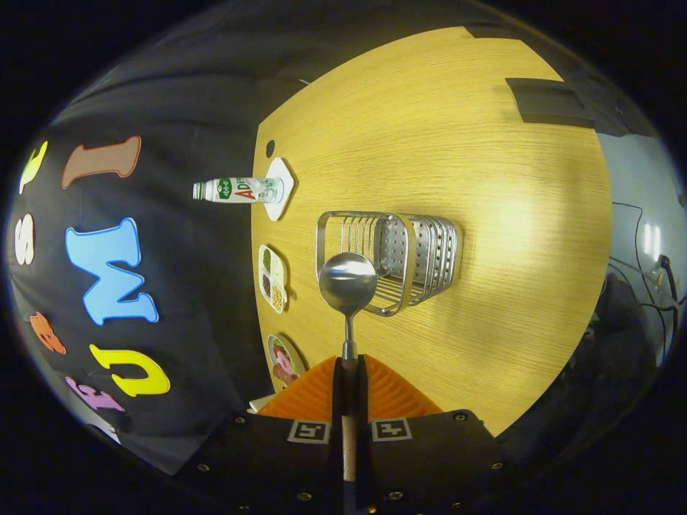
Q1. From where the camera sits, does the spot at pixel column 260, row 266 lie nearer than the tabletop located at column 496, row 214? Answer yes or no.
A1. No

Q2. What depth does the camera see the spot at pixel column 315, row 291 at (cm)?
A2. 39.4

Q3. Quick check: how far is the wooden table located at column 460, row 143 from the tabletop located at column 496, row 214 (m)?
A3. 0.089

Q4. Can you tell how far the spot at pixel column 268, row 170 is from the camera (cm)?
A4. 58.6

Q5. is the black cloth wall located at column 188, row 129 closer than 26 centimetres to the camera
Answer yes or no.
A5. No

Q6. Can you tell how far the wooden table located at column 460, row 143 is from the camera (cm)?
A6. 18.0

